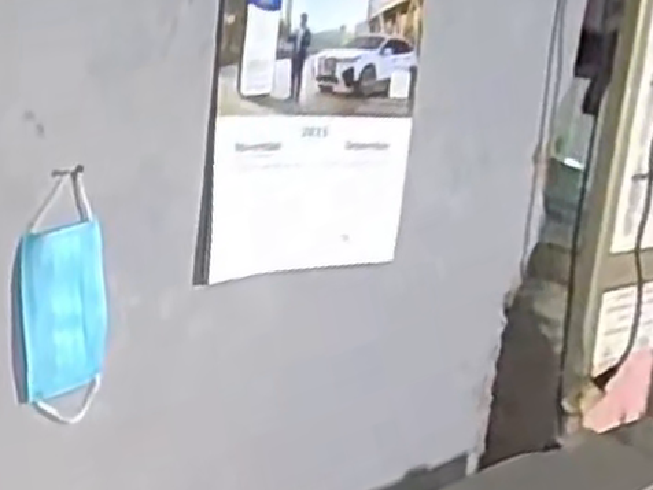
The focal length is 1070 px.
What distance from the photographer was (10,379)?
3.409ft

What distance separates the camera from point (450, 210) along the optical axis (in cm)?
156.7

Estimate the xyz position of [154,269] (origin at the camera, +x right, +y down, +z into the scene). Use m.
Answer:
(-0.186, 0.027, 1.149)

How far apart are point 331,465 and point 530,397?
1.099 feet

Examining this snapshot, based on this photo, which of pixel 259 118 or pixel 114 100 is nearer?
pixel 114 100

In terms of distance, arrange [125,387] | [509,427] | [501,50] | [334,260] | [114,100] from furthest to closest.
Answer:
[509,427] > [501,50] > [334,260] > [125,387] > [114,100]

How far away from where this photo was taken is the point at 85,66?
102.0cm

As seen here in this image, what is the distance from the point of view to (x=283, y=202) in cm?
124.0

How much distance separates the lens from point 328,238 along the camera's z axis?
1.300 meters

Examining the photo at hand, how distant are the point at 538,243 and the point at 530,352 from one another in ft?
0.558

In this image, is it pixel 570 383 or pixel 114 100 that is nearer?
pixel 114 100

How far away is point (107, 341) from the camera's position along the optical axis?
1.107 metres

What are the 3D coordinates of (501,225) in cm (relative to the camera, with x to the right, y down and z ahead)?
(26.2, -3.0, 163.9)

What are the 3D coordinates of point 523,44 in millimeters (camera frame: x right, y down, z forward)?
(284, -291, 1572)

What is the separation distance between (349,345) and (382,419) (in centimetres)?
15.5

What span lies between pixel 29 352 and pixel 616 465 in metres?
0.874

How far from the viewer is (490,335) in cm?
170.6

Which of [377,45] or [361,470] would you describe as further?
[361,470]

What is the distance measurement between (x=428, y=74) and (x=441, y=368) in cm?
45.5

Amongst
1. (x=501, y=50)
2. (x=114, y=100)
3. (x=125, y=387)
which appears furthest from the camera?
(x=501, y=50)

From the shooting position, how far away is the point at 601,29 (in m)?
1.599

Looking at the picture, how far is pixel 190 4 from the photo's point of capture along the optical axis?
1.088 metres

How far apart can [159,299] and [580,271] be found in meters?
0.767
